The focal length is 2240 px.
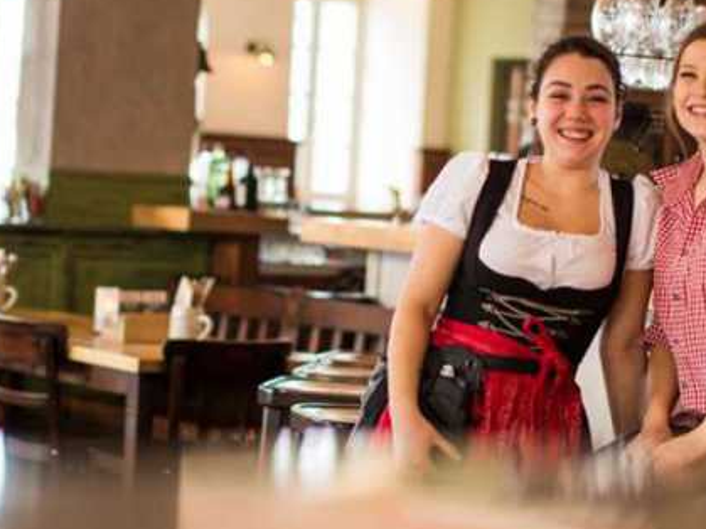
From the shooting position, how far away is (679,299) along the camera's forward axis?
318 centimetres

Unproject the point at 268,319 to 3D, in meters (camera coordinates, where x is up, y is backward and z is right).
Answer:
(-0.19, -7.66, -0.29)

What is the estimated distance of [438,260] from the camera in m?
3.28

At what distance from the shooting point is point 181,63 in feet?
30.6

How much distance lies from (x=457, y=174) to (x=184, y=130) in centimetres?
614

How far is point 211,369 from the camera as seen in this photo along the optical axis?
245 inches

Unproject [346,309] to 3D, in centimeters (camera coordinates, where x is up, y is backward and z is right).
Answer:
(-14, -723, -2)

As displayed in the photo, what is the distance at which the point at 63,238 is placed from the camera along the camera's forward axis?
29.2 ft

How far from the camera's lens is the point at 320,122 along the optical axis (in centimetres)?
2119

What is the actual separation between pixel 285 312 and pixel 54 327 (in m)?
1.15

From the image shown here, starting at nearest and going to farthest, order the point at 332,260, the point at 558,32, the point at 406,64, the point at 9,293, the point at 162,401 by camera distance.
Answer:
the point at 162,401, the point at 9,293, the point at 558,32, the point at 332,260, the point at 406,64

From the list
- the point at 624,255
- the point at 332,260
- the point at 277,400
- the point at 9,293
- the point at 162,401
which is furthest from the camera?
the point at 332,260

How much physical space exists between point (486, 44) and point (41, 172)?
12.4 metres

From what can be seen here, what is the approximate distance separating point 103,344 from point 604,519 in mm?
6145

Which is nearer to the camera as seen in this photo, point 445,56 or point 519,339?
point 519,339

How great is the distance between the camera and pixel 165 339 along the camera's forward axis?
6.83 meters

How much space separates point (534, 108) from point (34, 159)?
5958 mm

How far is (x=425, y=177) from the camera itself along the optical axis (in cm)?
2127

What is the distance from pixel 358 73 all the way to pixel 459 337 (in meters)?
18.2

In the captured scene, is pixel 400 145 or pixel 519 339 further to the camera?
pixel 400 145

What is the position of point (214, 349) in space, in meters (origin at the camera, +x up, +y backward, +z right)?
(-0.23, -6.19, -0.38)

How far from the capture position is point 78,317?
25.7 ft

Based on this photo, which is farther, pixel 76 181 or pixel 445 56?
pixel 445 56
